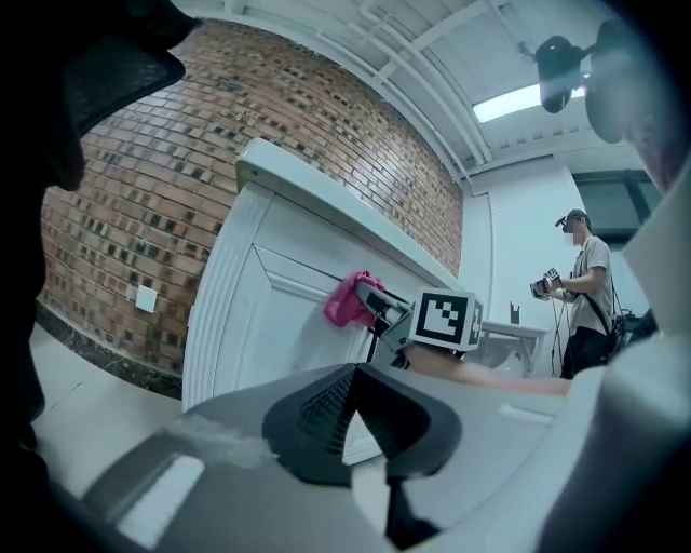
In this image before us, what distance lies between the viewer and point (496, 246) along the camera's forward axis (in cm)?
143.4

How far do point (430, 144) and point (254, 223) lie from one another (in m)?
2.191

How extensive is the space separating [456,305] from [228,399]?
0.202 m

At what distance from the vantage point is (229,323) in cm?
20.2

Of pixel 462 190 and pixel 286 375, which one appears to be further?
pixel 462 190

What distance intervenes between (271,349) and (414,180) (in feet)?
4.990

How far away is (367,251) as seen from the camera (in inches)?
13.27

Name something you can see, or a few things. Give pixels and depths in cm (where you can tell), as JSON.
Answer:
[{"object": "person", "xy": [579, 291]}, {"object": "cloth", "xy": [349, 300], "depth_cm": 29.0}]

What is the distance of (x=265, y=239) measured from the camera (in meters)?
0.231

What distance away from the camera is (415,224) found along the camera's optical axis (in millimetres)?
1203

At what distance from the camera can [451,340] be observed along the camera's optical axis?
0.152 meters

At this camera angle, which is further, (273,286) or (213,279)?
(273,286)

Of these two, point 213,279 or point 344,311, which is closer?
point 213,279

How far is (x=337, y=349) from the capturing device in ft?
0.999

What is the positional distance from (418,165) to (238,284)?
5.564 feet

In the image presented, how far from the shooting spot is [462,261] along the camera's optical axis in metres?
1.688

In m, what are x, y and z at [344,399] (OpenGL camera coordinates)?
(-0.003, -0.075, -0.087)

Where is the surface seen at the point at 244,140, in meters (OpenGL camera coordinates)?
(-0.488, 0.641, -0.545)
